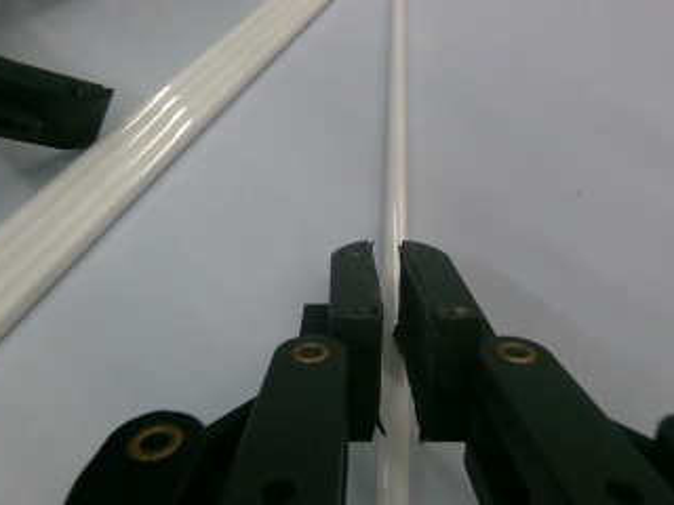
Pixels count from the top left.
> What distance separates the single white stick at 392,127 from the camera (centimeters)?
The depth is 14 cm.
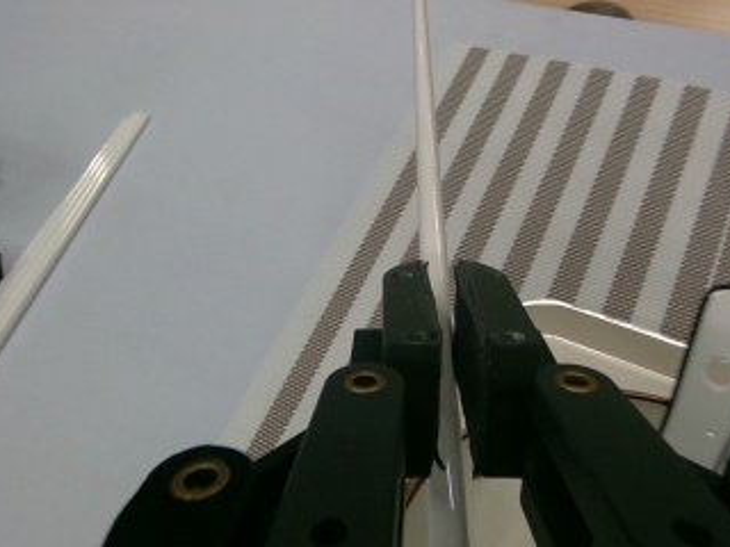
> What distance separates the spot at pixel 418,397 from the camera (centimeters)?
The depth is 8 cm.
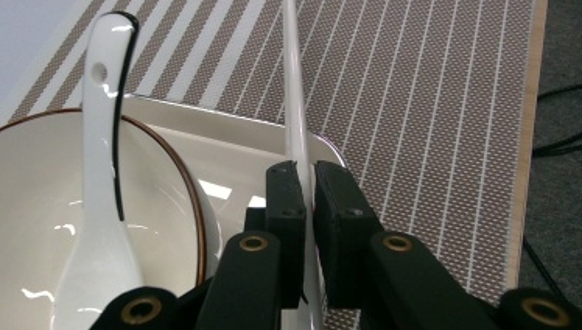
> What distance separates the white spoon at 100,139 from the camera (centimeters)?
The depth is 11 cm.
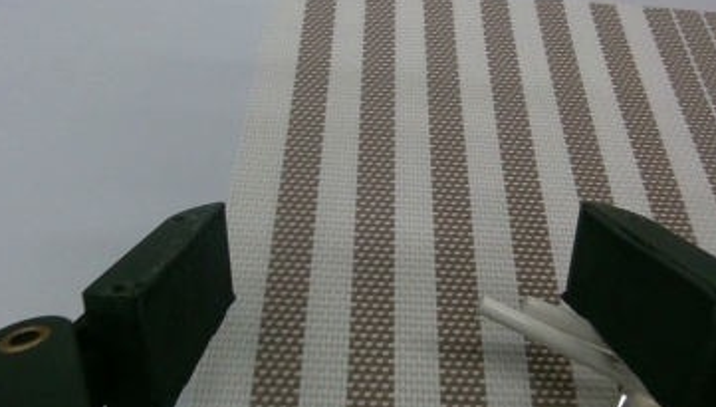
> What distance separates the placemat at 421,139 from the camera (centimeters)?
The depth is 14 cm.
